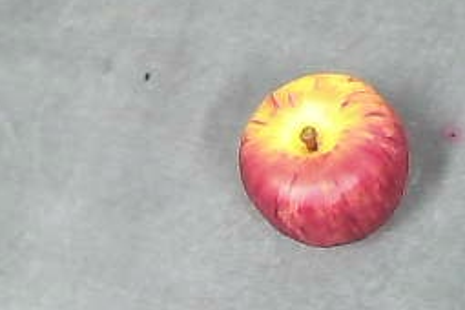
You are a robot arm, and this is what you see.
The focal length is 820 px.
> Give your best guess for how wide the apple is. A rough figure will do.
~73mm
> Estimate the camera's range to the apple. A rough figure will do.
~336mm
